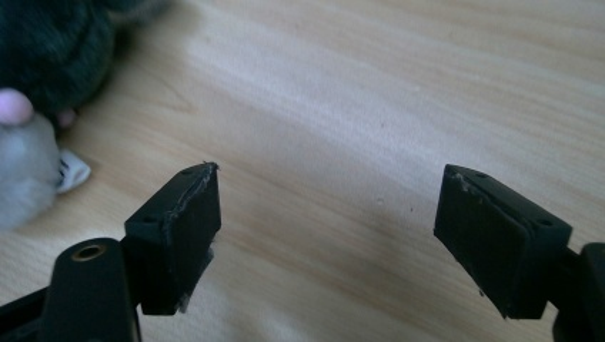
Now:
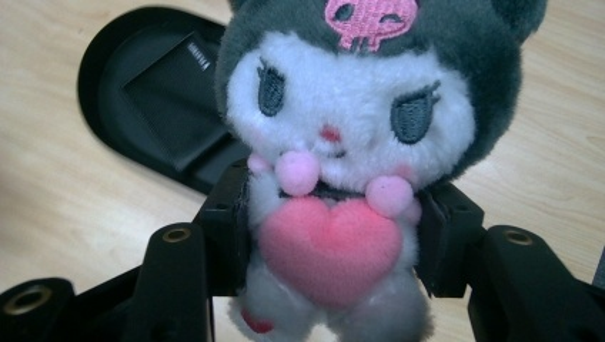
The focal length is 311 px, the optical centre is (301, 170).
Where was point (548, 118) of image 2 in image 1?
out of view
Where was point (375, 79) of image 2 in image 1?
out of view
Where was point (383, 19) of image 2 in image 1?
out of view
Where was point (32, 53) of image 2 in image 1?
out of view
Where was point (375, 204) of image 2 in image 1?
out of view
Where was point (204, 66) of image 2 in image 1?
out of view
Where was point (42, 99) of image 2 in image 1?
out of view
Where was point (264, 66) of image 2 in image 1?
out of view
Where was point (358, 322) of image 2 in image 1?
out of view
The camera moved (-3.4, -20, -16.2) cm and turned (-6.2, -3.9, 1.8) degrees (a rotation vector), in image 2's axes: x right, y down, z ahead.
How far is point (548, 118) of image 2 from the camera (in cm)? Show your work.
Match in image 1: out of view, so can't triangulate
Depth by eye ≈ 30.2 cm
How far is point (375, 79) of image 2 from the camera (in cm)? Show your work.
Match in image 1: out of view, so can't triangulate
Depth by eye ≈ 5.8 cm
